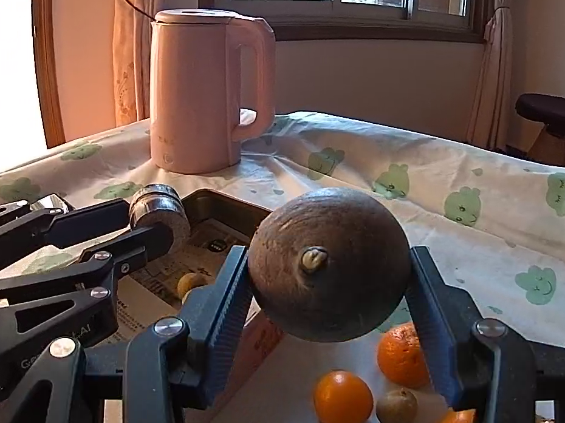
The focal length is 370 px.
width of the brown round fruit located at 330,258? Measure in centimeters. Something like 4.3 cm.
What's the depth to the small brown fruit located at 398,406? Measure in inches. About 7.0 in from the camera.
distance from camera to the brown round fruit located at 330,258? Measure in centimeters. 8.8 cm.
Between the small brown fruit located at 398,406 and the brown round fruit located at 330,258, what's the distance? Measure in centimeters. roughly 15.7 cm
